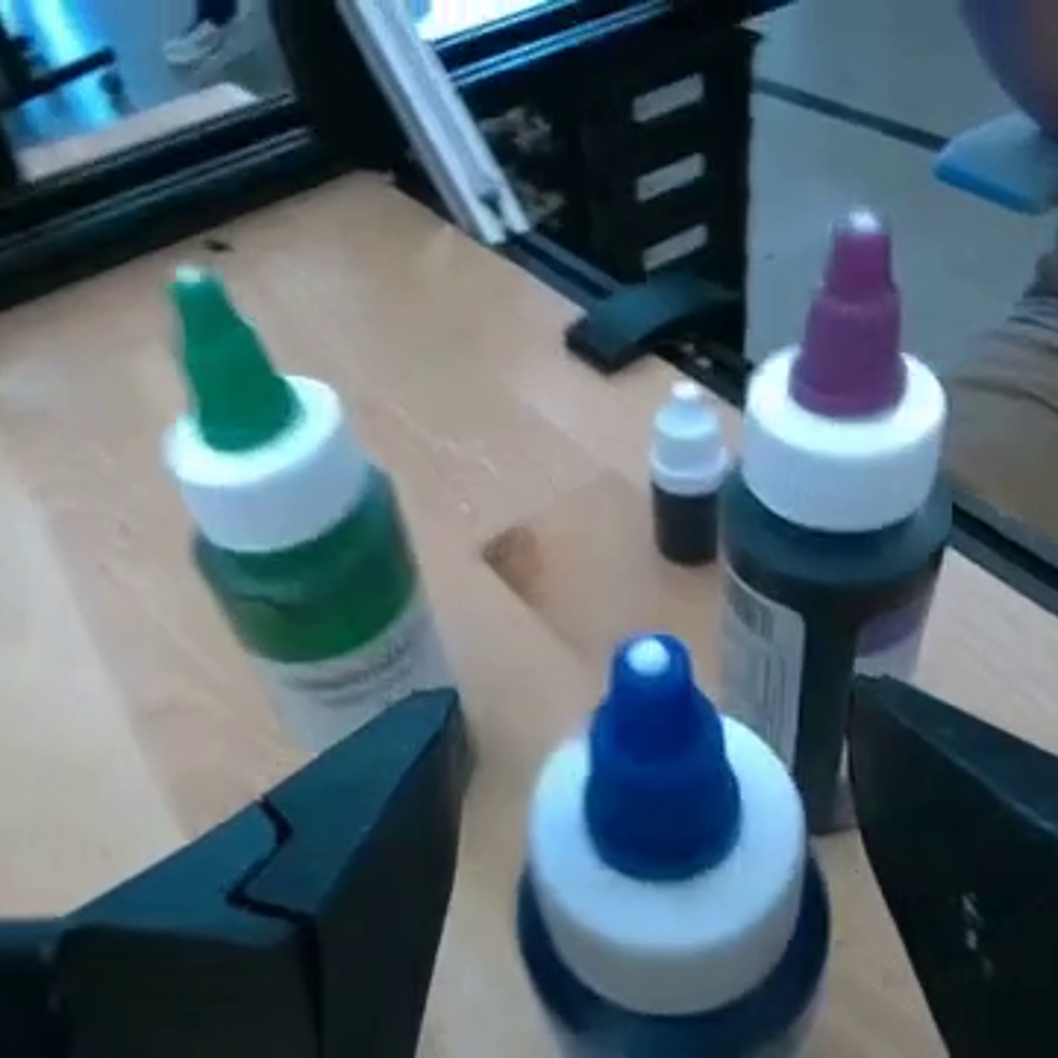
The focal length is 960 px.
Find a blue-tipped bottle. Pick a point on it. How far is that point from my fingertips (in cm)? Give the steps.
Where the fingertips would meet: at (648, 707), depth ≈ 11.0 cm
Blue-tipped bottle: at (674, 891), depth ≈ 8.4 cm
Forward = object depth − fingertip depth = 8.4 − 11.0 = -2.6 cm
Right of the fingertips ≈ 0.0 cm
Down from the fingertips ≈ 1.2 cm
Total distance = √(forward² + right² + down²) = √((-2.6)² + 0.0² + 1.2²) = 2.9 cm
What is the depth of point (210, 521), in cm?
13.9
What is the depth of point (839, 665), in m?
0.15
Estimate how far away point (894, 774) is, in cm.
9.4
